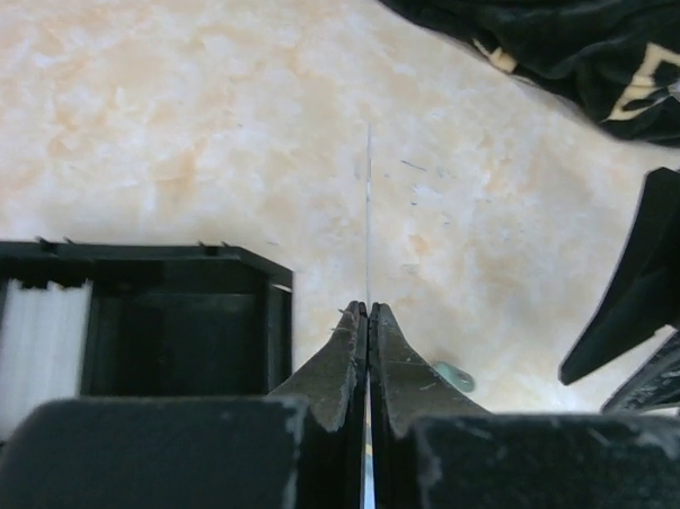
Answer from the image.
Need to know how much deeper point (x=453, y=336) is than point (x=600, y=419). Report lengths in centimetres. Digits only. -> 36.8
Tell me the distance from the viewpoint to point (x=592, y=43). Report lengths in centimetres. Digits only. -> 45.1
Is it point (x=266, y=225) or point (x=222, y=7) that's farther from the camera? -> point (x=222, y=7)
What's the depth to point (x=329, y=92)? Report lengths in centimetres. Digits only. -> 45.3
